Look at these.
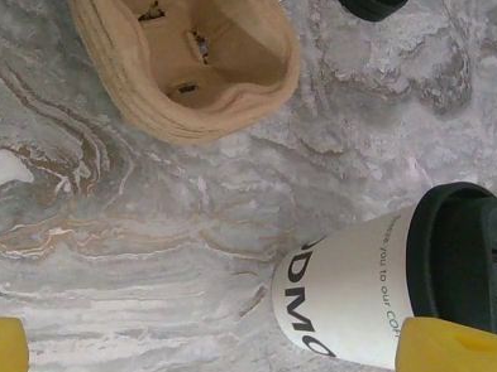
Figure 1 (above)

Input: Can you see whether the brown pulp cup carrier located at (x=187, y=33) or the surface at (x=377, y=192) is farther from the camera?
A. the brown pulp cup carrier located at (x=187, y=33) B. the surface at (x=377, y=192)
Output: B
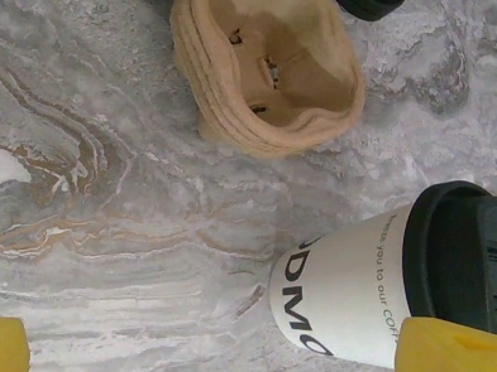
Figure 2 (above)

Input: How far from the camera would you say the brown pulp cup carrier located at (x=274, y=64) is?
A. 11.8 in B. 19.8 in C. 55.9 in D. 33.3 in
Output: A
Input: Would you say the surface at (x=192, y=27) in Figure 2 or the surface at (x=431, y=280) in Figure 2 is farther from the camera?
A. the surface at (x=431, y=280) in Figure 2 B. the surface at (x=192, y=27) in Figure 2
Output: B
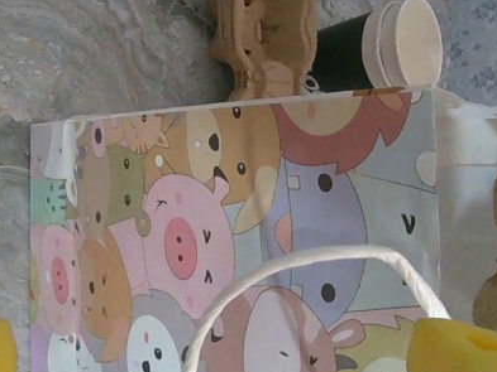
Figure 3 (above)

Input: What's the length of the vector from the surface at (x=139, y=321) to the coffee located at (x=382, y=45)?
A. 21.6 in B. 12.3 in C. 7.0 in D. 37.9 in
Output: B
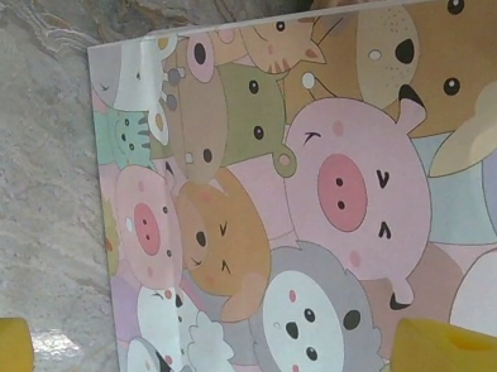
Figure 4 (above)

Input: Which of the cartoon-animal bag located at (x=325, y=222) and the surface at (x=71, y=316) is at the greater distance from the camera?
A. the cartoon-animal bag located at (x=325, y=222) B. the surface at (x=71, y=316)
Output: B
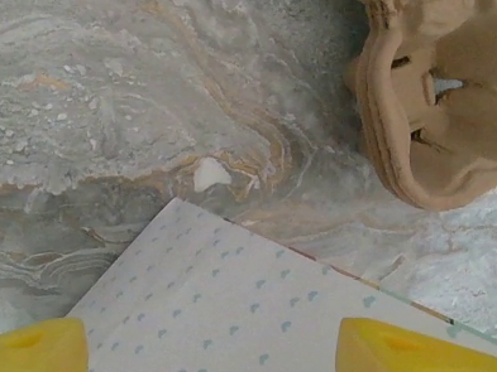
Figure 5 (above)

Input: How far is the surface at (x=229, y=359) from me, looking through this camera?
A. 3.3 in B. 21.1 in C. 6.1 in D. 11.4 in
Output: C
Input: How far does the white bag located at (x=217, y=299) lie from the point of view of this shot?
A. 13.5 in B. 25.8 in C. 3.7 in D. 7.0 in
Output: D
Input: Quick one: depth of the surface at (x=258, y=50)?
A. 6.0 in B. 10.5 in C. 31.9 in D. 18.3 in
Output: B
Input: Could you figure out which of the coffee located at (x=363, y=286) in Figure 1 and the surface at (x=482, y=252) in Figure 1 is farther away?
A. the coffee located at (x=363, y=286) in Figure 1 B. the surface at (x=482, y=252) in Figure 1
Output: A
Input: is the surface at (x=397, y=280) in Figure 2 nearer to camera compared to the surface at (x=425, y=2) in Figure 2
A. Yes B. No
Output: A
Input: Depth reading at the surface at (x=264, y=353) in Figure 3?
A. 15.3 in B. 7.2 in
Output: B
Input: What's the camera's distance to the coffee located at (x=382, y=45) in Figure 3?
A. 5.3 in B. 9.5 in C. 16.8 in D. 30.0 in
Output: C
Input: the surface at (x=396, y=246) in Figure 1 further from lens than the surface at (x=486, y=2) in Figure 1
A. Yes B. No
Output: B
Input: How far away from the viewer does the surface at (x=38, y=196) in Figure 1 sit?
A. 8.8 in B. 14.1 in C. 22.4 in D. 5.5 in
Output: A
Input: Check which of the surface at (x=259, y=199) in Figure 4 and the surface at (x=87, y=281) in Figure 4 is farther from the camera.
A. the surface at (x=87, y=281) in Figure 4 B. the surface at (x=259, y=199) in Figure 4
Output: A
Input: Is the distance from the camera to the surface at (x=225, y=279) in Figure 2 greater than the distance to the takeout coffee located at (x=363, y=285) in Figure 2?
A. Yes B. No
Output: A
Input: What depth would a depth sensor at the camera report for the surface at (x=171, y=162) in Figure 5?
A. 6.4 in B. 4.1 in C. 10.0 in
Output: C
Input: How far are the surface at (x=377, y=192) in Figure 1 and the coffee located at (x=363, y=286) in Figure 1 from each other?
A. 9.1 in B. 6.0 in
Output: B
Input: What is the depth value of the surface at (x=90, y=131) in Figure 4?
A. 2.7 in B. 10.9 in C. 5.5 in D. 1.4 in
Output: B
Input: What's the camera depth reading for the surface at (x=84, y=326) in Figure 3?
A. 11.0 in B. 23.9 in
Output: A
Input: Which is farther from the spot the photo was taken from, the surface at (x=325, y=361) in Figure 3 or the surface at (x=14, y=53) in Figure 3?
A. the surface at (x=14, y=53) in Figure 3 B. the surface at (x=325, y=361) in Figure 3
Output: A
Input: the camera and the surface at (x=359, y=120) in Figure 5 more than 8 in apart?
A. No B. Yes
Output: B
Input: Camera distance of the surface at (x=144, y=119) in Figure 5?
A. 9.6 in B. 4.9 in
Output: A
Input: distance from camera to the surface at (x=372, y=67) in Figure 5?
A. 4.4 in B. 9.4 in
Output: B
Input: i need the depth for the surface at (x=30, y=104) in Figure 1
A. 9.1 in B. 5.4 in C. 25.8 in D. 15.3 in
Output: A
